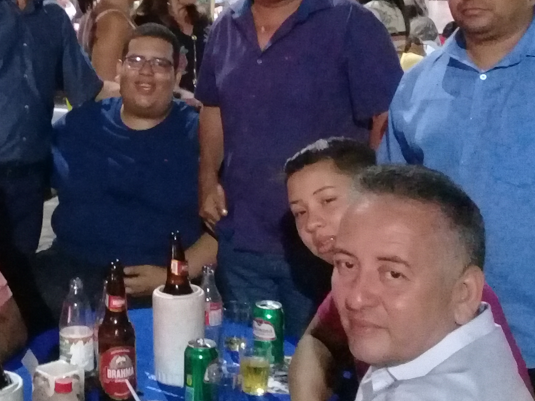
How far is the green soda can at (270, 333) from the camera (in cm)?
226.5
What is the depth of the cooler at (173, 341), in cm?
221.3
